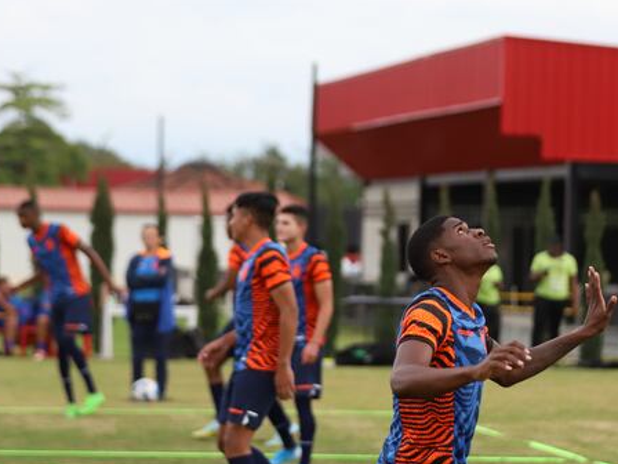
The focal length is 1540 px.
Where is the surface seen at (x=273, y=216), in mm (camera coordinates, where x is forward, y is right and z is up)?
(9749, -221, 100)

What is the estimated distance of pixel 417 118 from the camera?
3865cm

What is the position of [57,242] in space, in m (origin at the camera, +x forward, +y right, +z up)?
(16.22, -2.62, -0.11)

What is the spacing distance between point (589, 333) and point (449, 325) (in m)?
0.53

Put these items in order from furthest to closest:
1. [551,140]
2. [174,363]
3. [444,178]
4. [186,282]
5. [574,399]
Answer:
[186,282]
[444,178]
[551,140]
[174,363]
[574,399]

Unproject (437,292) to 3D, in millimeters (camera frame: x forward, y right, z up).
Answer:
(5385, 452, -211)

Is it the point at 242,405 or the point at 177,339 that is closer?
the point at 242,405

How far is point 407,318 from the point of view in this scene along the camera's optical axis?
206 inches

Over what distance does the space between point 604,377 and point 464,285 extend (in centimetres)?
1940

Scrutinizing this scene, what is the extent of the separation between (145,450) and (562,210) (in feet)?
98.2

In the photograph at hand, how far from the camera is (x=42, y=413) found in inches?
671

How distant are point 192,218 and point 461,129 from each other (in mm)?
30161

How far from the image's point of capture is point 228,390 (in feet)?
30.3

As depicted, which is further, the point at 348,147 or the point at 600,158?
the point at 348,147

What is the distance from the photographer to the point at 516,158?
1456 inches

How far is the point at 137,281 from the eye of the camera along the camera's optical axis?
58.6 ft

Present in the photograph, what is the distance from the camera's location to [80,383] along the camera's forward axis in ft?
72.3

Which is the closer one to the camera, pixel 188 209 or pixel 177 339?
pixel 177 339

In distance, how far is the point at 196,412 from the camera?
57.1ft

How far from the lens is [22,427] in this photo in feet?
51.1

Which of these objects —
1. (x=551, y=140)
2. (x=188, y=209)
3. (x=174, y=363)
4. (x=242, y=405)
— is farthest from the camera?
(x=188, y=209)

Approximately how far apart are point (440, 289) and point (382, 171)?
40306 mm

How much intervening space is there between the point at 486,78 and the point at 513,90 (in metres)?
0.85
